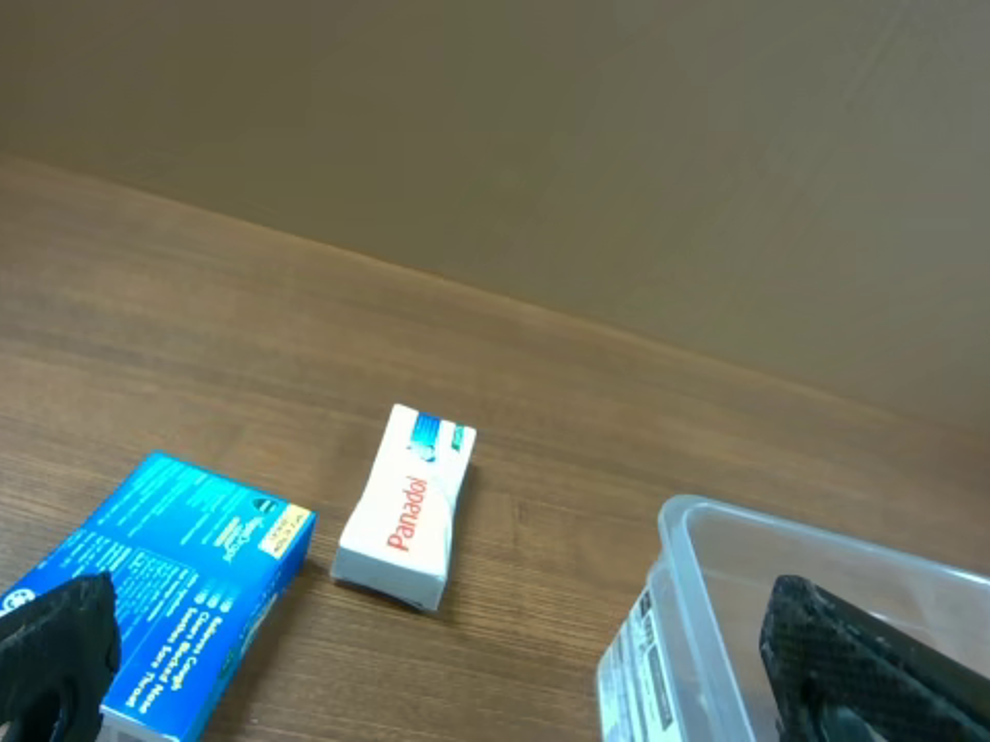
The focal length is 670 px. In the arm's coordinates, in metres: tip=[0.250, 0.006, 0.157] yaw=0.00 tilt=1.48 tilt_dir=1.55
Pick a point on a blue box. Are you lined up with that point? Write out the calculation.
Blue box: pixel (199, 543)
Where the gripper would land if lowered straight down: below the picture
Error right in the picture ≈ -0.059 m
Error up in the picture ≈ 0.122 m
Picture right, in the arm's axes = (cos(yaw), sin(yaw)) = (cos(0.00), sin(0.00)) = (1.000, 0.000)
Picture up, in the arm's axes = (-sin(yaw), cos(yaw)) = (0.000, 1.000)
Move = error right × picture right + error up × picture up = -0.059 × (1.000, 0.000) + 0.122 × (0.000, 1.000) = (-0.059, 0.122) m
New position = tip + move = (0.250, 0.006) + (-0.059, 0.122) = (0.191, 0.128) m
Length of the move = √((-0.059)² + 0.122²) = 0.136 m
Lined up (within 0.02 m)? 0.136 ≥ 0.02, so no
